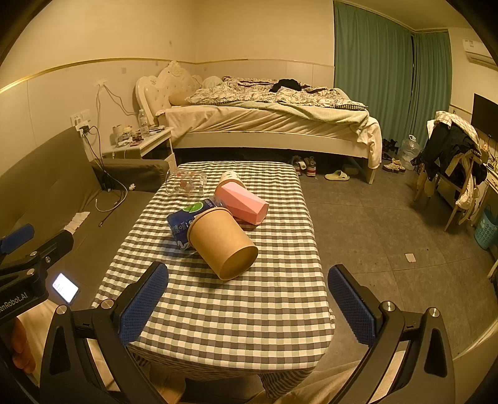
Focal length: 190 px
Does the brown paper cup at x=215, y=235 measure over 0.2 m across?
nope

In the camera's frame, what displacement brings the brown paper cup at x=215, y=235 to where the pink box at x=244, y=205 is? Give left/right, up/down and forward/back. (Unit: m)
right: 0.041, up: 0.044, forward: 0.094

